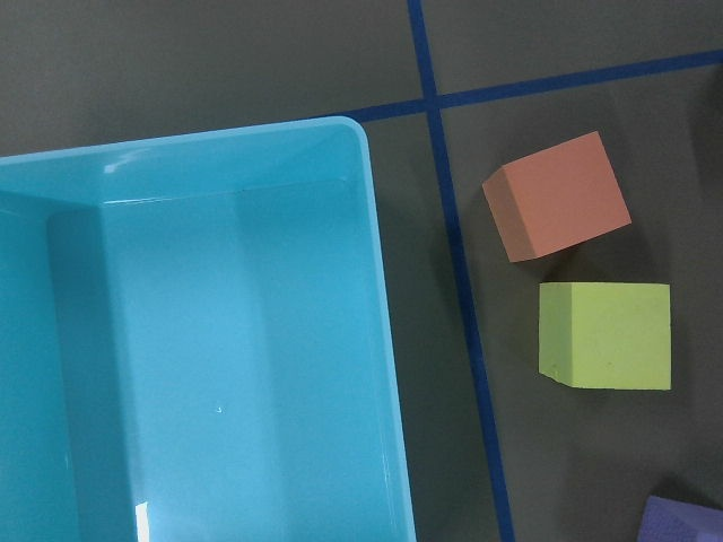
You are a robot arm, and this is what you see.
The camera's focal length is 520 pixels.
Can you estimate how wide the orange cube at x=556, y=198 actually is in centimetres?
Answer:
8.0 centimetres.
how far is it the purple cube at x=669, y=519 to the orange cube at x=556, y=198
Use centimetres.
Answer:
22.6 centimetres.
